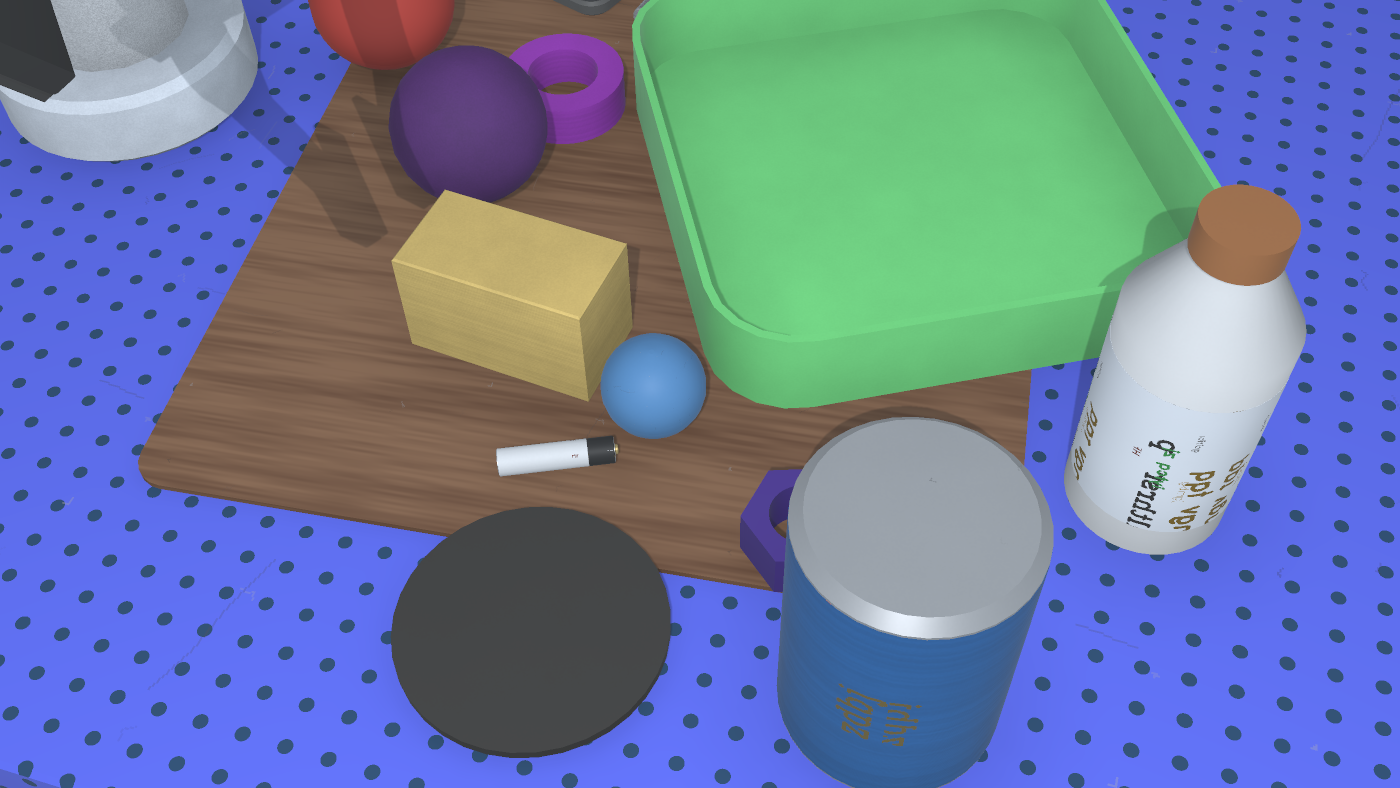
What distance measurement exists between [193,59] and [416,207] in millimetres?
123

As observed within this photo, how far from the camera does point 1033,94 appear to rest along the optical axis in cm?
68.1

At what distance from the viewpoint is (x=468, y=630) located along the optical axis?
508 mm

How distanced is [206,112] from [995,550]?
439 mm

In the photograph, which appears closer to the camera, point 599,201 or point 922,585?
point 922,585

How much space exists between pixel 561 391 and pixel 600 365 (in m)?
0.019

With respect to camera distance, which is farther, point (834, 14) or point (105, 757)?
point (834, 14)

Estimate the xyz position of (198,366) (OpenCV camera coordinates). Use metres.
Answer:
(-0.200, -0.011, 0.588)

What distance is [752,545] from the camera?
519mm

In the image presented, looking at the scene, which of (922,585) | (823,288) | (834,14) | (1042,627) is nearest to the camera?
(922,585)

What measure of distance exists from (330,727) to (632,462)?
145 millimetres

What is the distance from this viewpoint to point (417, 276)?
1.826 feet

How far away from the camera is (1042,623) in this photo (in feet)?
1.688

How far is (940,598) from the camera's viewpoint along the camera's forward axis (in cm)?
39.2

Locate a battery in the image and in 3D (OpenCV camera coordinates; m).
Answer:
(556, 455), at (-0.053, 0.023, 0.547)

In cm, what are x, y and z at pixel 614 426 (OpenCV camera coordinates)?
(-3.3, 1.3, 56.7)

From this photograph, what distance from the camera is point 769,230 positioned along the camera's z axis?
24.72 inches

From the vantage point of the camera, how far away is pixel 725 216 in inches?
24.94
